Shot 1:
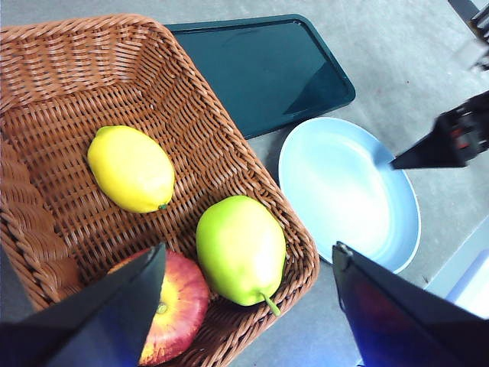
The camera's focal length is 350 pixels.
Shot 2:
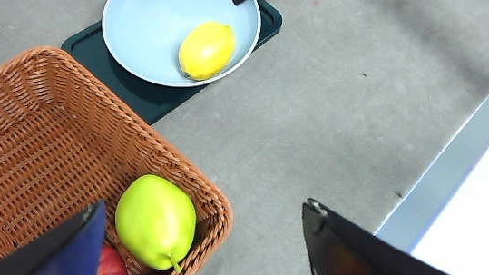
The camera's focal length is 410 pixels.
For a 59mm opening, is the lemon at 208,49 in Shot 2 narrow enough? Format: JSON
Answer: {"answer": false}
